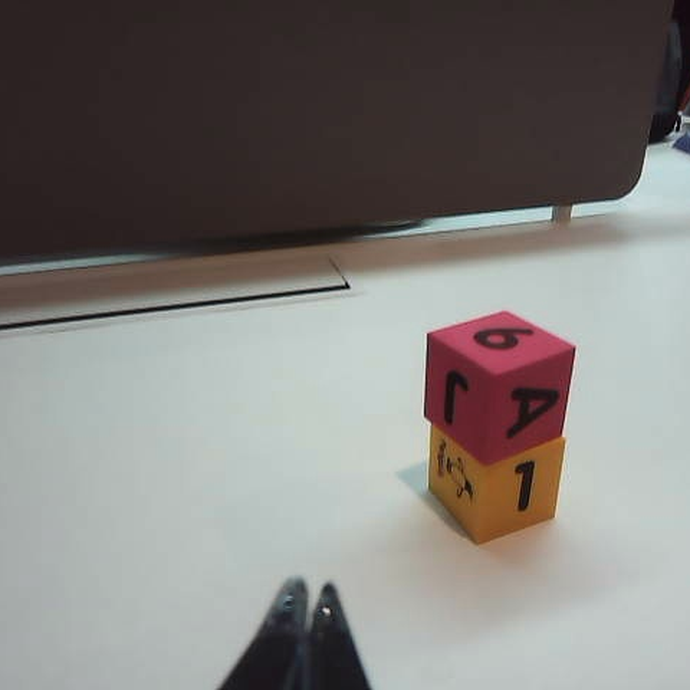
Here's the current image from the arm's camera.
Q: Does a 40 mm opening suffice to grasp the red foam letter block across its width? Reply YES or NO.
A: NO
Q: How far off is the red foam letter block from whoever took this picture?
A: 288 mm
